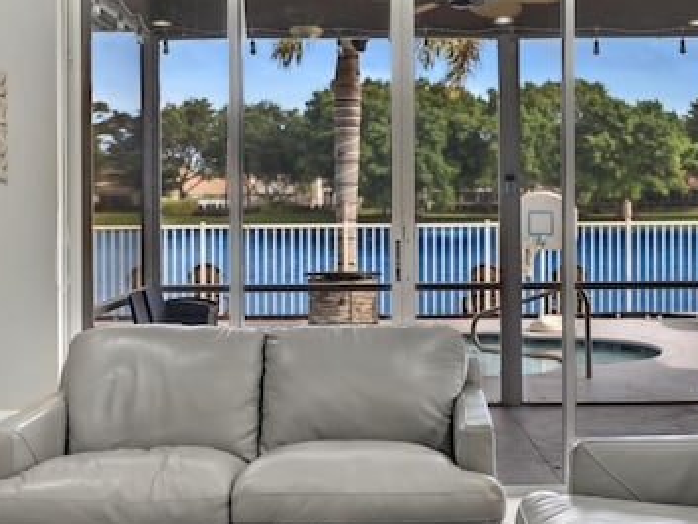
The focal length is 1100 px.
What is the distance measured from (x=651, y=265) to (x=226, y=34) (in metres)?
2.11

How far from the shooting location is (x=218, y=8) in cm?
479

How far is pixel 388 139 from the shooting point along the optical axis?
4762 mm

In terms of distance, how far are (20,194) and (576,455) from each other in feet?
9.13

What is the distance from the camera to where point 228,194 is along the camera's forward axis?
4.80 m

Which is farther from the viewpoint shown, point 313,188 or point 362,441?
point 313,188

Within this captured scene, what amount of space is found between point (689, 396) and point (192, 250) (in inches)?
91.0

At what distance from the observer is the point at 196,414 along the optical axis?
12.2ft

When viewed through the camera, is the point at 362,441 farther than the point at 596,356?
No

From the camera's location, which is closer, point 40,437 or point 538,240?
point 40,437

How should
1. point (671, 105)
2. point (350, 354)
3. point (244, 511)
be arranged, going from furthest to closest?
point (671, 105) > point (350, 354) > point (244, 511)

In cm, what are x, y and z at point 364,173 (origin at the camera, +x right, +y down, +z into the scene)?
(7, -39, 478)

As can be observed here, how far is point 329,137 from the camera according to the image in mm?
4779

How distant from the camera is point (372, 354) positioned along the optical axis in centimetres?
377

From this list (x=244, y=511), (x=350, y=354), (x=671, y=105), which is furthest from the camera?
(x=671, y=105)

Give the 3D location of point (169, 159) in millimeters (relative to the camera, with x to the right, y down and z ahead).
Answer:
(-781, -447, 4825)

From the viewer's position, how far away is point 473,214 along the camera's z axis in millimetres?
4795

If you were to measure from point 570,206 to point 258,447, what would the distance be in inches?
72.8

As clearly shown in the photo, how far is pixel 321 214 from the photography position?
4.80 metres

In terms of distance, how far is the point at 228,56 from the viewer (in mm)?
4784

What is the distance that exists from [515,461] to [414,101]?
5.48 ft

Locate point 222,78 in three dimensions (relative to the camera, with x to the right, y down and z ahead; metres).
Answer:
(-0.55, -0.80, 4.79)

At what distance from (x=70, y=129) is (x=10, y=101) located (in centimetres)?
26
